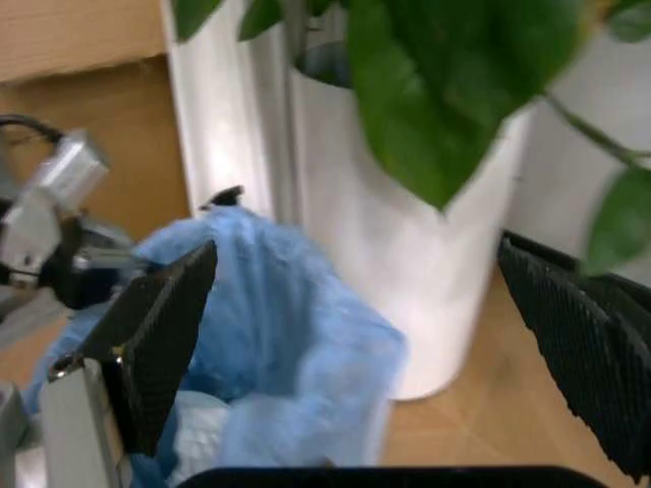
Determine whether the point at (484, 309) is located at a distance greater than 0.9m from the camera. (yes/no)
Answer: No.
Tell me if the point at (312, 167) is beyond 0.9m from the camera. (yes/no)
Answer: No.
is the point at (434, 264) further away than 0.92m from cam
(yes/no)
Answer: No.
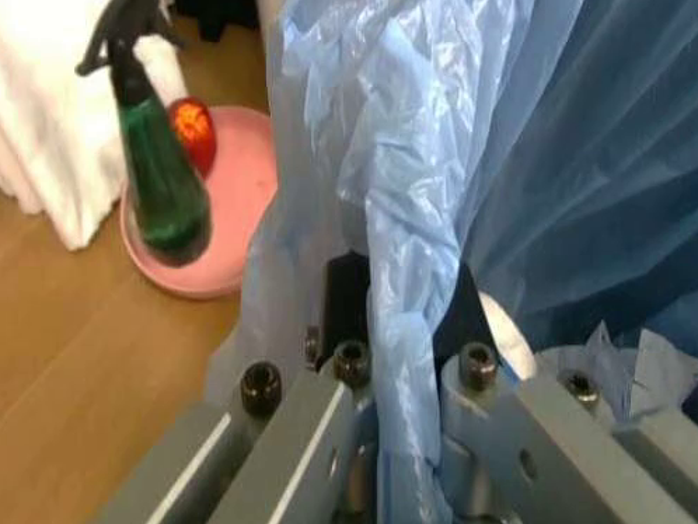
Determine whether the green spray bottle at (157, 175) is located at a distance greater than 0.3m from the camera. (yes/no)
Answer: Yes.
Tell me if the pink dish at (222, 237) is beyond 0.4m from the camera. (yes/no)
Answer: Yes.
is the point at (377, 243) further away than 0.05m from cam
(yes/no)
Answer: Yes.
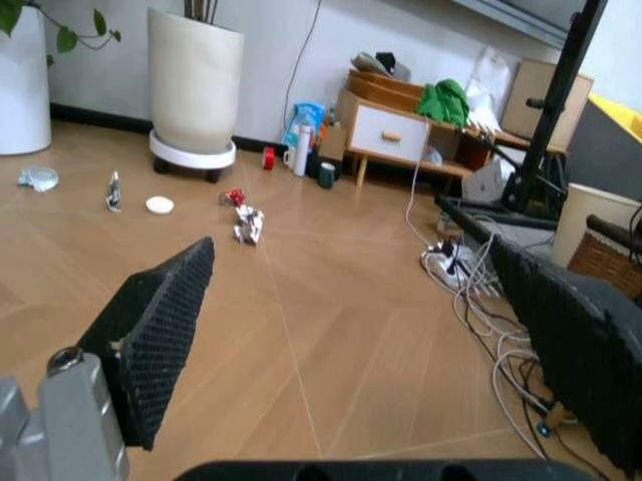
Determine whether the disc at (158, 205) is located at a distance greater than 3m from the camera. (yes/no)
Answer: No.
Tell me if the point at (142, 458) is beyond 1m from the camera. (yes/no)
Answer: No.
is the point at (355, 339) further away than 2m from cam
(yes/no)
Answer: No.
